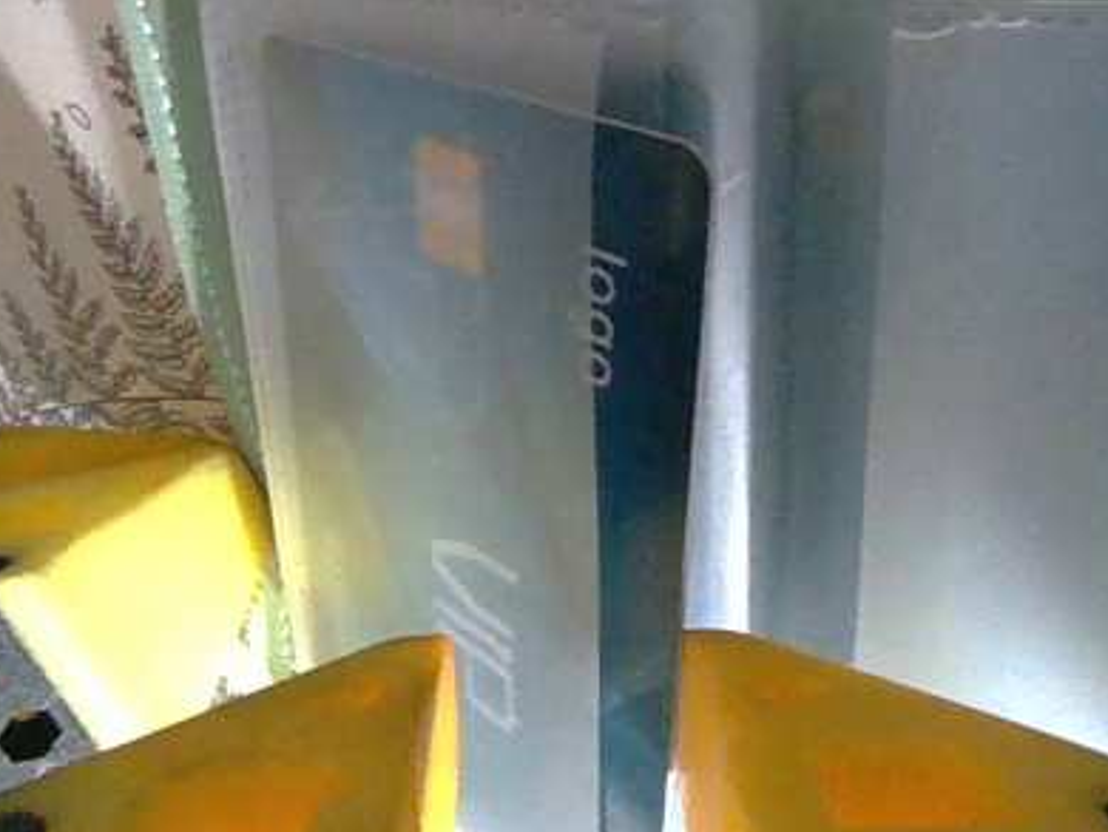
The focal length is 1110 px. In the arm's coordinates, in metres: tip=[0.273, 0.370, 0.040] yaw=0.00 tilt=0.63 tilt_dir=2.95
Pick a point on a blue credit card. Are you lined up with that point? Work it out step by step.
Blue credit card: pixel (652, 441)
Going straight down, the gripper lands at: (624, 632)
Gap right in the picture ≈ 0.002 m
Gap up in the picture ≈ 0.019 m
Picture right, in the arm's axes = (cos(yaw), sin(yaw)) = (cos(0.00), sin(0.00)) = (1.000, 0.000)
Picture up, in the arm's axes = (-sin(yaw), cos(yaw)) = (0.000, 1.000)
Move = gap right × picture right + gap up × picture up = 0.002 × (1.000, 0.000) + 0.019 × (0.000, 1.000) = (0.002, 0.019) m
Target = tip + move = (0.273, 0.370) + (0.002, 0.019) = (0.275, 0.389) m
Distance to move = √(0.002² + 0.019²) = 0.019 m
Lined up (within 0.02 m)? 0.019 < 0.02, so yes
